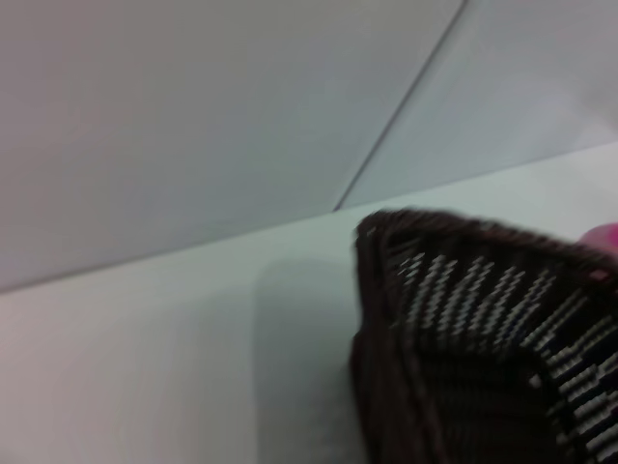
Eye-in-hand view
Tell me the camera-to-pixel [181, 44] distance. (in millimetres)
245 millimetres
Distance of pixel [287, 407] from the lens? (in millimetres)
315 millimetres
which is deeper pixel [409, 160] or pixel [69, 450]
pixel [409, 160]
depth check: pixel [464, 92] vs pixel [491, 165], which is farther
pixel [491, 165]
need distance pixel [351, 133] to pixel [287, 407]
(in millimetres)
172 millimetres
